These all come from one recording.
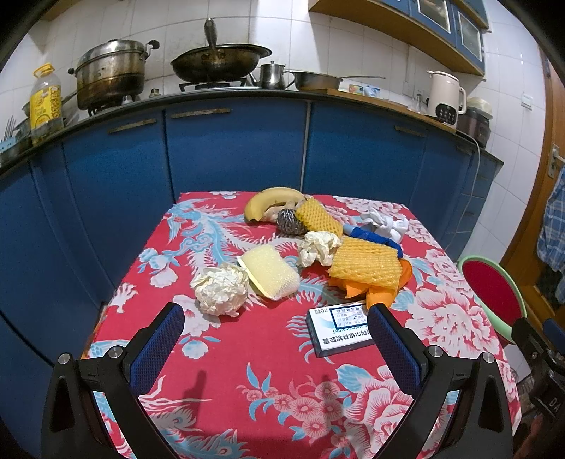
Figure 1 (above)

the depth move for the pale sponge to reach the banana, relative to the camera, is farther
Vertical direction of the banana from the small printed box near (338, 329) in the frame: up
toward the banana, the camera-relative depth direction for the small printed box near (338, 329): farther
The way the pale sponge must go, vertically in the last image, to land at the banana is up.
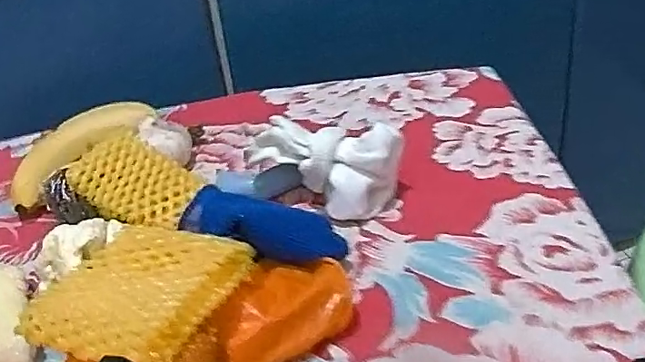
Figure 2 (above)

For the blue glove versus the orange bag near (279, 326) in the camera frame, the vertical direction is up.
